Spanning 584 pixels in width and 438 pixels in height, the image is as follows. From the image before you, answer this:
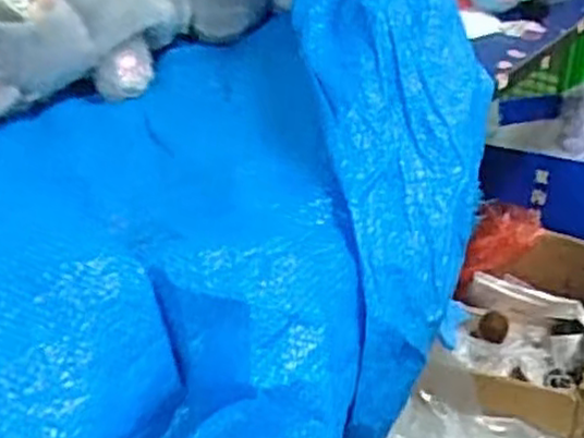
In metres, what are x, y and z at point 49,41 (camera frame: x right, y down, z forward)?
(-0.143, -0.104, 0.474)

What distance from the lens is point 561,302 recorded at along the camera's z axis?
0.912m

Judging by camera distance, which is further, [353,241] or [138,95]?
[138,95]

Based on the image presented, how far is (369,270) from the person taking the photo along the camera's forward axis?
14.41 inches

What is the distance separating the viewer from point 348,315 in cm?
34.3

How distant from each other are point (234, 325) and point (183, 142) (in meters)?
0.176

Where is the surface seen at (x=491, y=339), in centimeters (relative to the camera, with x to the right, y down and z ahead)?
(22.9, 13.8, 88.2)

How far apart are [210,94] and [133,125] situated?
0.181ft

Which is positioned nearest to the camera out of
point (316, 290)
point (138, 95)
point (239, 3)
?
point (316, 290)

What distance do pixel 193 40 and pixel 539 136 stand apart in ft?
2.073

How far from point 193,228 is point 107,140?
137 millimetres

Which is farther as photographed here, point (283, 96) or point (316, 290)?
point (283, 96)

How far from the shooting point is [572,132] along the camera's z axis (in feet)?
3.453

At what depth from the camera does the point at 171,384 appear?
12.45 inches

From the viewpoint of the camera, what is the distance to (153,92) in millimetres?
520

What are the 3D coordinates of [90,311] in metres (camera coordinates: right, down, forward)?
(-0.076, 0.035, 0.297)

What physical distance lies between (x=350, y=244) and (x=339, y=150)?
0.183 feet

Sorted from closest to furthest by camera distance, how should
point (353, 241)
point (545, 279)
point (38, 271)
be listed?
point (38, 271) < point (353, 241) < point (545, 279)

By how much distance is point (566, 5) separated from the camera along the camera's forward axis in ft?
2.276

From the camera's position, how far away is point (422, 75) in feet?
1.523

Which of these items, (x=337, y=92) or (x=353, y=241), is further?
(x=337, y=92)

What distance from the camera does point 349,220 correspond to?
14.66 inches

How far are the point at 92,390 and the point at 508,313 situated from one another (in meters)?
0.716
